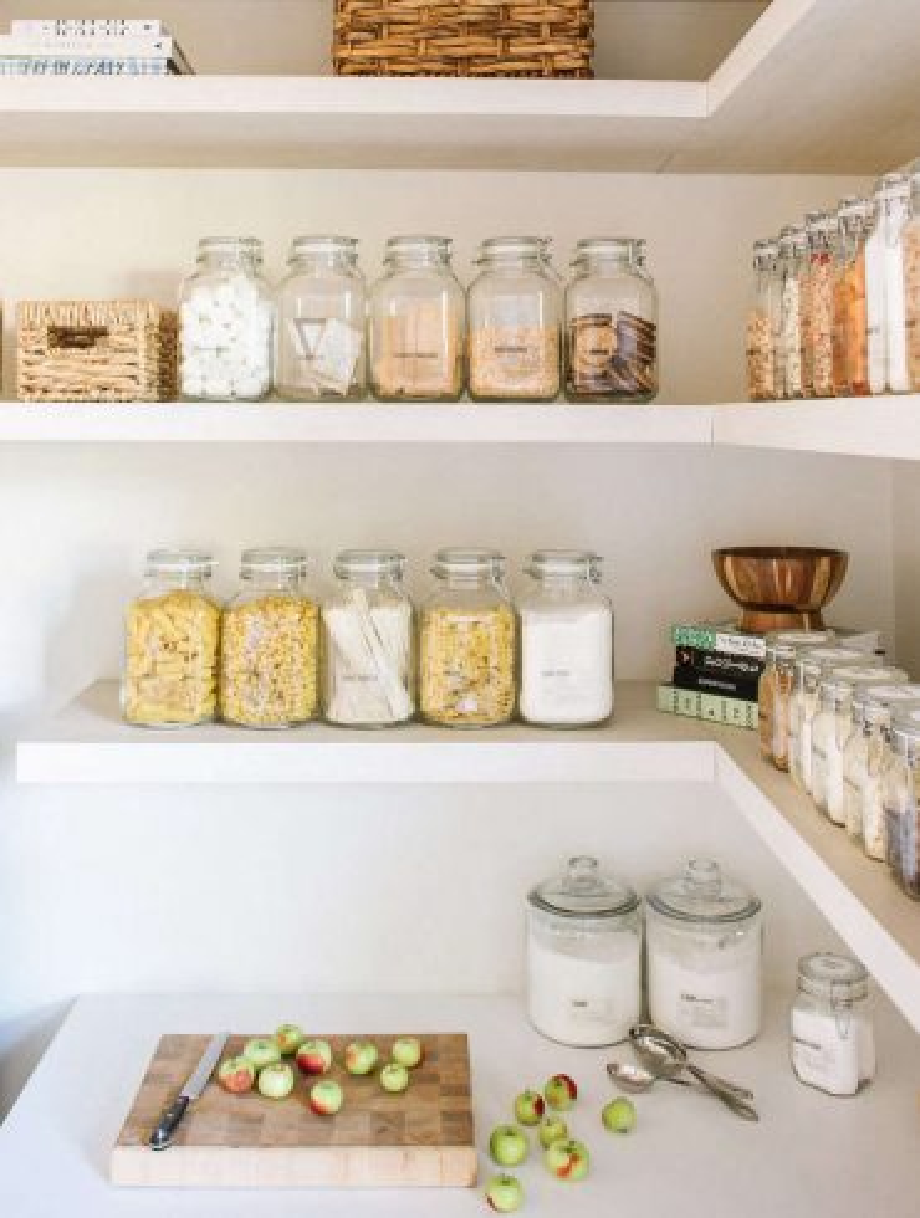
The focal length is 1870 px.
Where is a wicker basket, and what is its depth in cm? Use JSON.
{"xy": [95, 351], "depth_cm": 261.3}
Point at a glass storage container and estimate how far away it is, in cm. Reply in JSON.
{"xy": [851, 299], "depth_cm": 213.7}
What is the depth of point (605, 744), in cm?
258.1
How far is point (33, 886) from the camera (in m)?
2.963
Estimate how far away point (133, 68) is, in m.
2.555
